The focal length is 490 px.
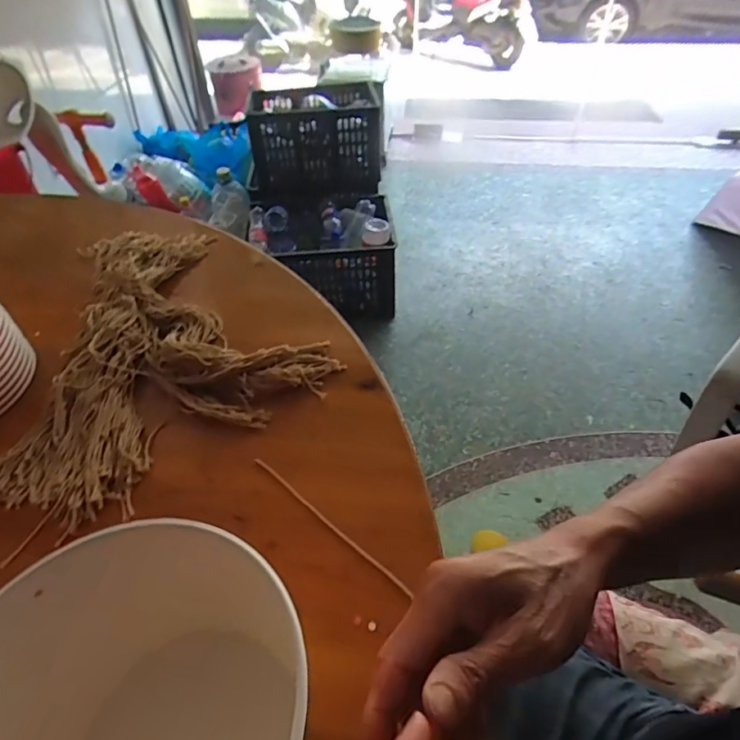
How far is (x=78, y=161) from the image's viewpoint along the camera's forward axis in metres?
1.282

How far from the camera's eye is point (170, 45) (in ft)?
6.906

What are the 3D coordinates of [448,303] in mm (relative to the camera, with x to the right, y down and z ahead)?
(289, -246, 1807)

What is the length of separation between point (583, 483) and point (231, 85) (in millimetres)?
2351

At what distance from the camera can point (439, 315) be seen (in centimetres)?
175.8

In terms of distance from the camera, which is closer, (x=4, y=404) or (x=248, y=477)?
(x=248, y=477)

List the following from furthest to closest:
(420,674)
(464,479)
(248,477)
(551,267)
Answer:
(551,267) > (464,479) > (248,477) > (420,674)

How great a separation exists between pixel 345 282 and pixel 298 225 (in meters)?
0.230

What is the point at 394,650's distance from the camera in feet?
0.771

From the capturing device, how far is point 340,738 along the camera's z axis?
0.305m

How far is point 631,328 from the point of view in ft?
5.587

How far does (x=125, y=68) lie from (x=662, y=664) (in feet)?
8.490

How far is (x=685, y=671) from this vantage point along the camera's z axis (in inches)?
21.09

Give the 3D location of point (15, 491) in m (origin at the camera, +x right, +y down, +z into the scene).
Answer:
(-0.300, 0.103, 0.415)

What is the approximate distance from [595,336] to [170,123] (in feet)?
7.108

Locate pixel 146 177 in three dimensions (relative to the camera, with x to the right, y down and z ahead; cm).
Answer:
(-81.1, -69.8, 177.2)

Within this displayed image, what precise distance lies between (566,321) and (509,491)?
0.749 metres

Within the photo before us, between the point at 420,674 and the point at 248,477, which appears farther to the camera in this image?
the point at 248,477

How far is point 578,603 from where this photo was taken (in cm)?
24.3

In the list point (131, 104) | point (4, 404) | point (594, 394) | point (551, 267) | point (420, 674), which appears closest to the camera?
point (420, 674)

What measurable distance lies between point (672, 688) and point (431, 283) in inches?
58.76

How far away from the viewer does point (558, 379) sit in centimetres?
156.2

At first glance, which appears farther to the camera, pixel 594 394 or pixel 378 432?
pixel 594 394
